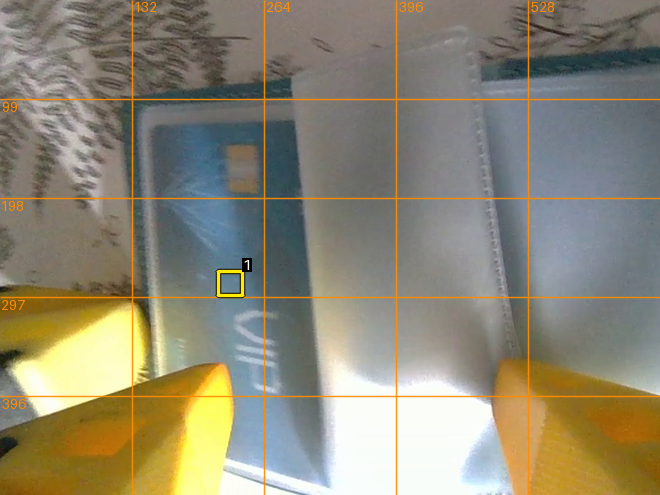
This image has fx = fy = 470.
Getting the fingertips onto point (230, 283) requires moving 32 mm left, 9 mm up and 24 mm forward.
